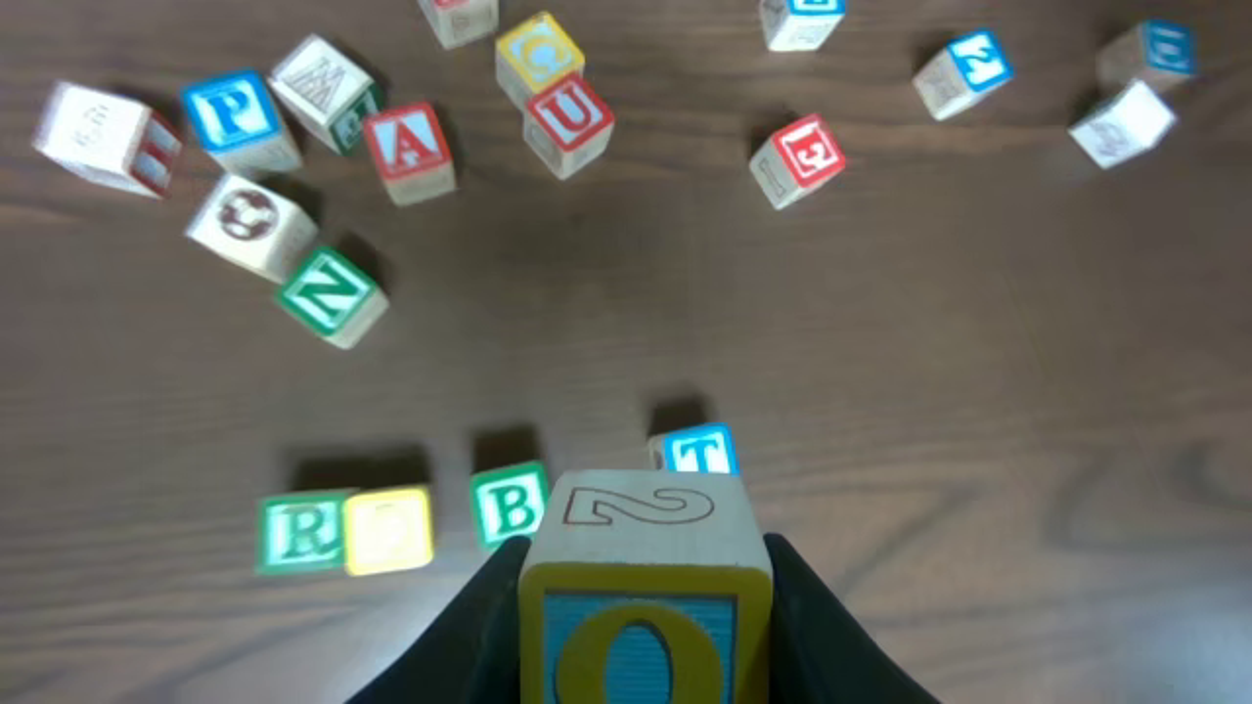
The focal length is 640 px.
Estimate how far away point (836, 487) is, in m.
0.316
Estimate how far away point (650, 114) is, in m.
0.324
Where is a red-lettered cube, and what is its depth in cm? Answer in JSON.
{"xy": [568, 128], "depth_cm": 28.1}
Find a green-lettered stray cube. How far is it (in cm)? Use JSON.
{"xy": [333, 296], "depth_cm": 25.3}
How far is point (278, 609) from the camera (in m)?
0.260
